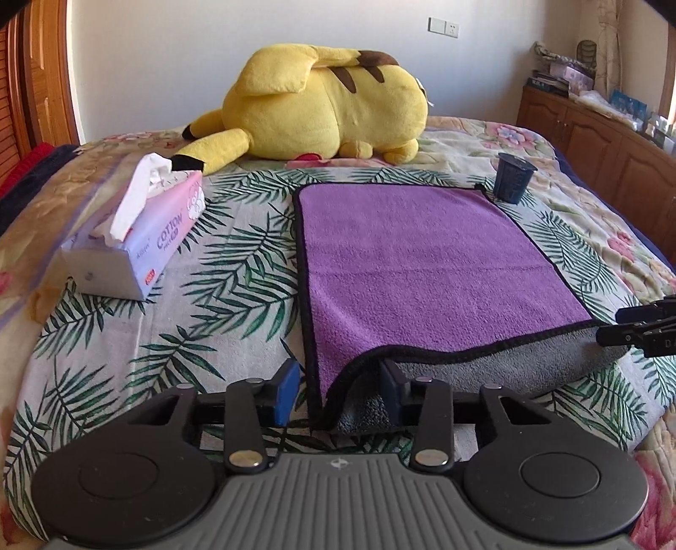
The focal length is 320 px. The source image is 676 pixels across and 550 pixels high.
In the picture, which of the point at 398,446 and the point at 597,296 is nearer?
the point at 398,446

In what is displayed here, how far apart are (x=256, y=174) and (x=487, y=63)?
162.9 cm

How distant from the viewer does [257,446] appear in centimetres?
6.4

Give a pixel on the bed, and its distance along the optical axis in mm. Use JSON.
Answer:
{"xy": [211, 296], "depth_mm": 237}

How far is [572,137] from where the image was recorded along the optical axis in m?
1.096

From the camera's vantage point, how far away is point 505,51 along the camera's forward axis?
1171mm

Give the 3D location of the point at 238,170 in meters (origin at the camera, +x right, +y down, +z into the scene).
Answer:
(-0.161, -0.190, 0.444)

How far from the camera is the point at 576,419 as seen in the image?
0.168 metres

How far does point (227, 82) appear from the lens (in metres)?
1.173

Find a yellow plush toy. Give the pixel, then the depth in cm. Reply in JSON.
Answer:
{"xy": [325, 106], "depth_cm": 47.1}

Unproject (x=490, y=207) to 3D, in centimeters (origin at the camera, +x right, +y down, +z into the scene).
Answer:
(20.8, -12.1, 39.5)

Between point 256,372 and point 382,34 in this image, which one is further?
point 382,34

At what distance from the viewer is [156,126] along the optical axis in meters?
1.229

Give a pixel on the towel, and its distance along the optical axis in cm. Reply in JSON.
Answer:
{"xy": [423, 271], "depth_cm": 27.4}

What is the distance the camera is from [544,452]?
0.179 ft

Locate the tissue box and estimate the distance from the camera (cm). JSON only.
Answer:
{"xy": [135, 246], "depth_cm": 20.2}

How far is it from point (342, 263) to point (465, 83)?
5.429ft

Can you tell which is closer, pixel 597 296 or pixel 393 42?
pixel 597 296

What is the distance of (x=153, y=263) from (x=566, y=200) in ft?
2.430

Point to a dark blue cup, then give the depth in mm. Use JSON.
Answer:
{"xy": [513, 178], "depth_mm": 399}

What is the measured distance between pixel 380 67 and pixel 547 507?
0.632m

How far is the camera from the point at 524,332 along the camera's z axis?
228mm
